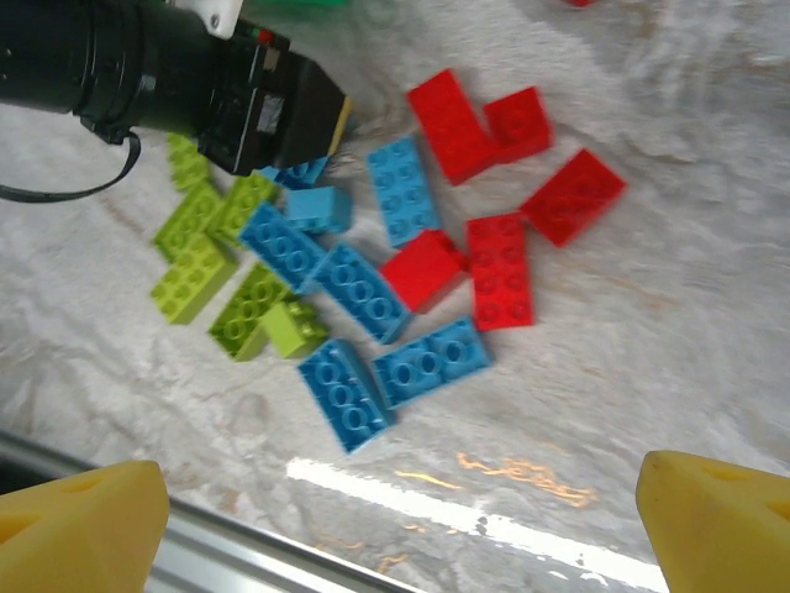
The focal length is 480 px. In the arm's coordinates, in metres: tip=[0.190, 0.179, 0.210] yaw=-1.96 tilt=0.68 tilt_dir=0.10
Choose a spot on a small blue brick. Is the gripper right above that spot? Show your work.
Small blue brick: pixel (451, 352)
Where the gripper would land: (521, 404)
Offset right in the picture ≈ -0.037 m
Offset up in the picture ≈ 0.030 m
Picture right, in the arm's axes = (cos(yaw), sin(yaw)) = (cos(-1.96), sin(-1.96)) = (-0.379, -0.925)
Picture up, in the arm's axes = (-sin(yaw), cos(yaw)) = (0.925, -0.379)
Move = offset right * picture right + offset up * picture up = -0.037 * (-0.379, -0.925) + 0.030 * (0.925, -0.379) = (0.042, 0.023) m
Goal = tip + move = (0.190, 0.179) + (0.042, 0.023) = (0.232, 0.202) m
Length of the move = sqrt(0.042^2 + 0.023^2) = 0.048 m
Lined up (within 0.02 m)? 0.048 >= 0.02, so no
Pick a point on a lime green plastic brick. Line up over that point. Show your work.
Lime green plastic brick: pixel (204, 266)
Where the gripper would land: (521, 404)
Offset right in the picture ≈ -0.208 m
Offset up in the picture ≈ 0.094 m
Picture right, in the arm's axes = (cos(yaw), sin(yaw)) = (cos(-1.96), sin(-1.96)) = (-0.379, -0.925)
Picture up, in the arm's axes = (-sin(yaw), cos(yaw)) = (0.925, -0.379)
Move = offset right * picture right + offset up * picture up = -0.208 * (-0.379, -0.925) + 0.094 * (0.925, -0.379) = (0.166, 0.157) m
Goal = tip + move = (0.190, 0.179) + (0.166, 0.157) = (0.356, 0.336) m
Length of the move = sqrt(0.166^2 + 0.157^2) = 0.228 m
Lined up before moving (within 0.02 m)? 0.228 >= 0.02, so no
